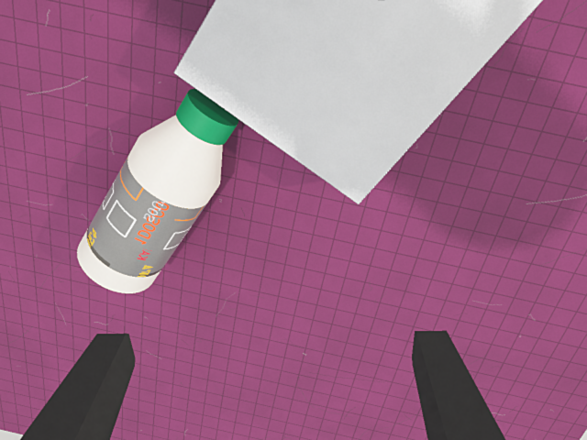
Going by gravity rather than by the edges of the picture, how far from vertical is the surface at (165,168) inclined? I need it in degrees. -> approx. 63 degrees
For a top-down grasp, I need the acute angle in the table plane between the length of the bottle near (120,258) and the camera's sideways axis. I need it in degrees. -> approx. 56 degrees
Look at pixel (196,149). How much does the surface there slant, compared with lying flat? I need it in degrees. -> approx. 32 degrees
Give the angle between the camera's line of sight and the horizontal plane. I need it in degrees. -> approx. 61 degrees
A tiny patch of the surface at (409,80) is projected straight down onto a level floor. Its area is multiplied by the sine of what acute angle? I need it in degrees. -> approx. 90 degrees
